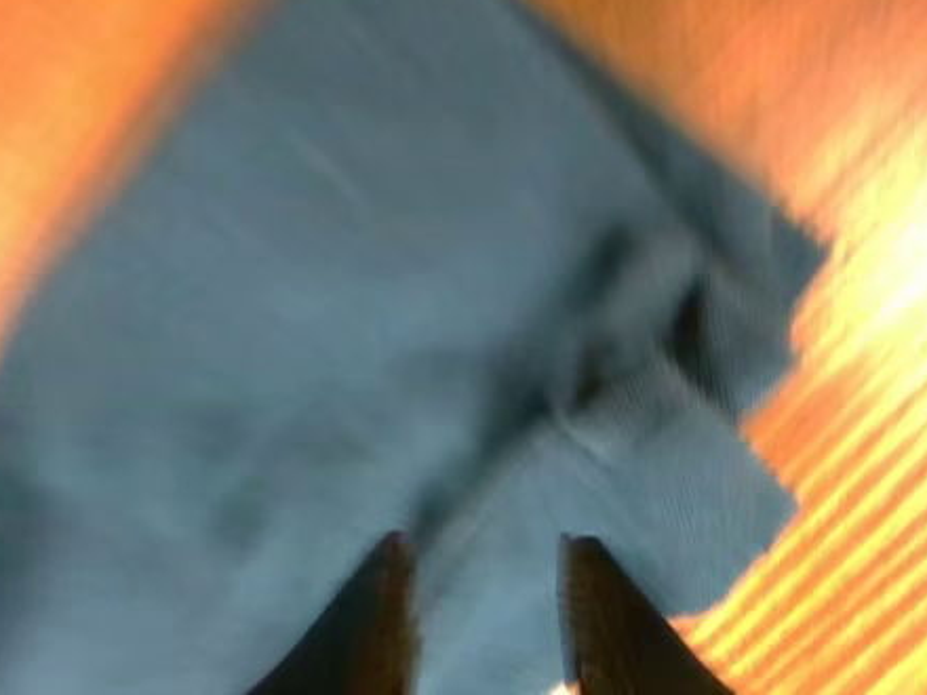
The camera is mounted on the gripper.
- How far is the dark cloth at x=409, y=316 from where the fingertips are (cm)?
- ~8.0 centimetres
